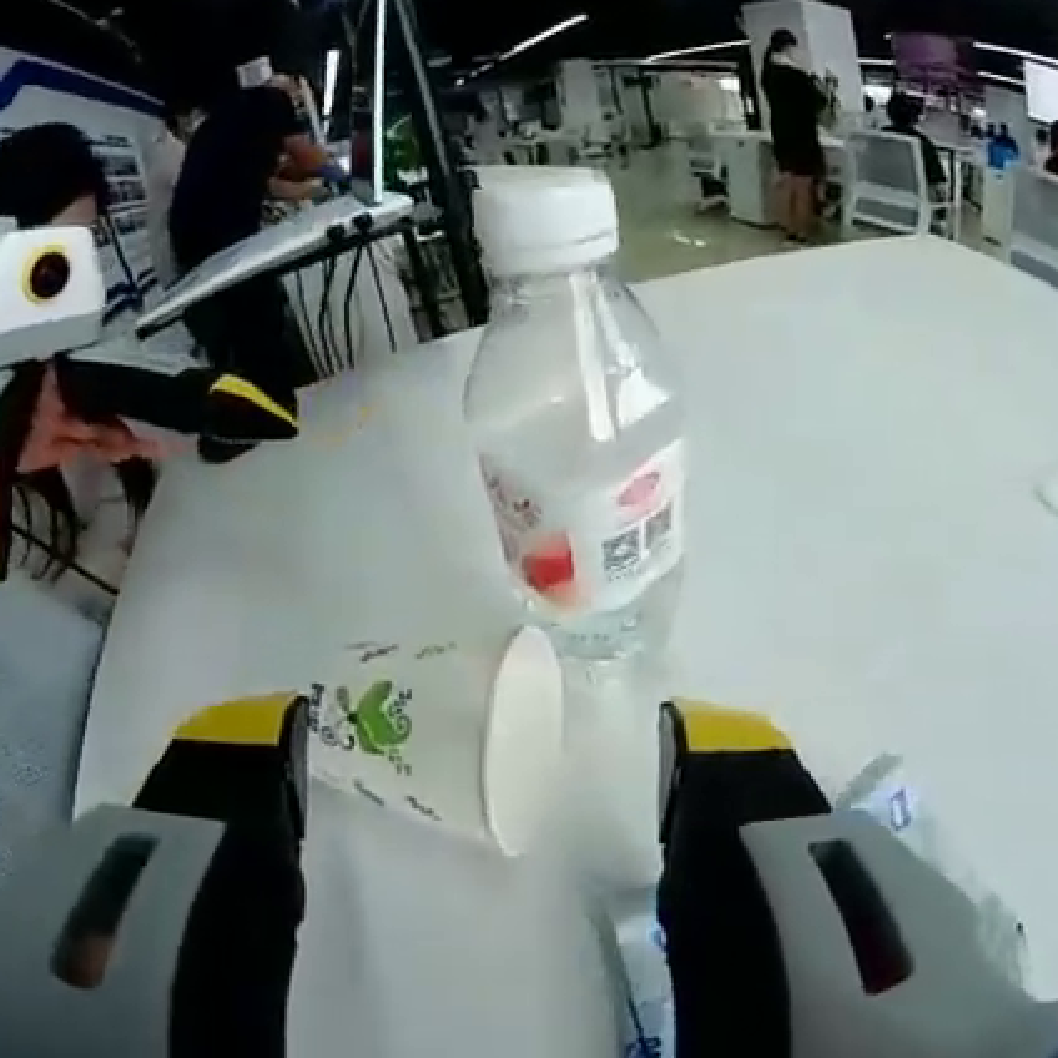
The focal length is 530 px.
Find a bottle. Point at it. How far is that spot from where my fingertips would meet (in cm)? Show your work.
Where the fingertips would meet: pixel (520, 690), depth ≈ 12.8 cm
Bottle: pixel (570, 397), depth ≈ 11.7 cm
Forward = object depth - fingertip depth = 11.7 - 12.8 = -1.1 cm
Right of the fingertips ≈ 1.0 cm
Down from the fingertips ≈ -7.3 cm
Distance = √(forward² + right² + down²) = √((-1.1)² + 1.0² + (-7.3)²) = 7.4 cm
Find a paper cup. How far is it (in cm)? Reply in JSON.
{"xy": [437, 729], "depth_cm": 13.1}
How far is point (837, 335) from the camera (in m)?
0.373
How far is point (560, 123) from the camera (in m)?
4.339
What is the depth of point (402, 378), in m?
0.473
